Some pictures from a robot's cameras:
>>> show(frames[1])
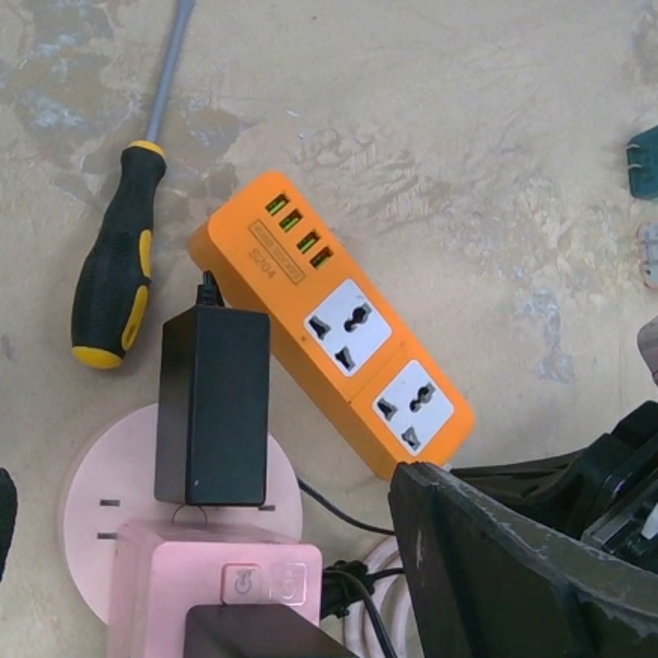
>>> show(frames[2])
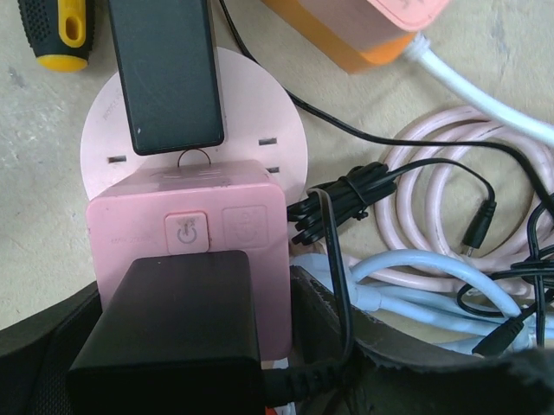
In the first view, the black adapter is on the left.
